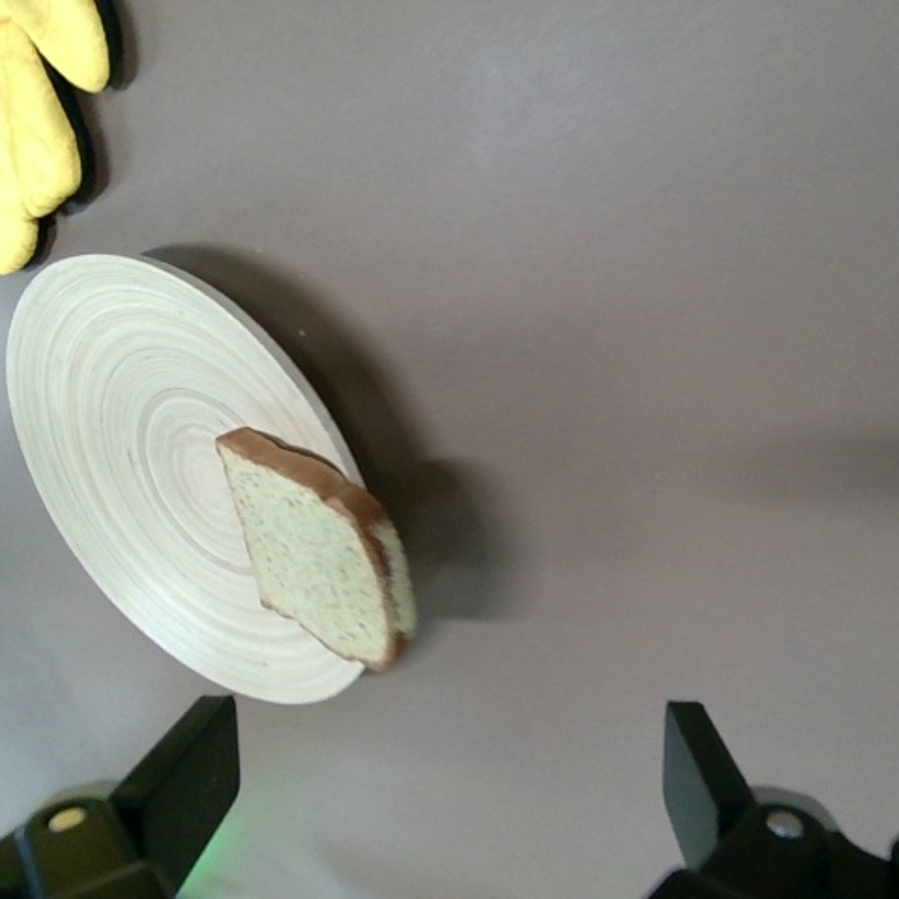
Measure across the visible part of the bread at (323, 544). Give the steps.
Real size ≈ 11.7 cm
Opposite edges: (295, 445), (357, 661)
Size in pixels = √((357 − 295)² + (661 − 445)²) = 225 px
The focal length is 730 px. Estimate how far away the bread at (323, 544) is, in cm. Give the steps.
Depth = focal length × real size ÷ size in pixels = 730 × 11.7 ÷ 225 = 38.0 cm
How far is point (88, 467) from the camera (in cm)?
48.7
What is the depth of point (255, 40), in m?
0.33
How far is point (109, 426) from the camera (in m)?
0.47
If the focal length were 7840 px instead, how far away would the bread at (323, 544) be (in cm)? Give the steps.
Depth = focal length × real size ÷ size in pixels = 7840 × 11.7 ÷ 225 = 407.7 cm
